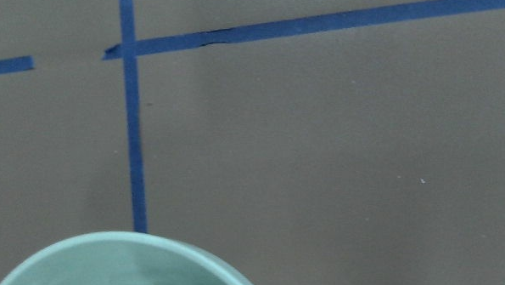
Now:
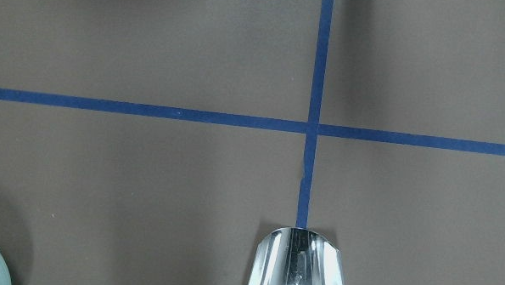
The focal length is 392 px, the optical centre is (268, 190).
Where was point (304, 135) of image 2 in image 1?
out of view
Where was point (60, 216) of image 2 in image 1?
[435, 178]
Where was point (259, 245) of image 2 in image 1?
out of view
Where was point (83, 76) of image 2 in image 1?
out of view
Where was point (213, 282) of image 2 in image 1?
out of view
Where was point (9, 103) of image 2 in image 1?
[335, 32]
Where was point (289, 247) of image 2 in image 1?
out of view
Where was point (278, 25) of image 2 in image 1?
out of view
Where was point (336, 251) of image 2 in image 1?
out of view
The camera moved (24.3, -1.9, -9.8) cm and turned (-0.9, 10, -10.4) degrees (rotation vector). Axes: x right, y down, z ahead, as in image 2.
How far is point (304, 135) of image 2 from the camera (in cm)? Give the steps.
Match in image 1: out of view, so can't triangulate
Depth ≈ 35.0 cm
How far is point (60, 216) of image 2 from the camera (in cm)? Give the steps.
Match in image 1: (435, 178)
Lens distortion: small
Without the rotation = (435, 178) rotated by (0.9, -10, 10.4) degrees = (359, 195)
Parallax in x = 359 − 60 = 299 px
Pixels from centre = 359 − 268 = 91 px
Depth = (focal length × move right − pixels from centre × move ahead) ÷ parallax = (392 × 24.3 − 91 × (-9.8)) ÷ 299 = (9525.6 − (-891.8)) ÷ 299 = 10417.4 ÷ 299 = 34.8 cm
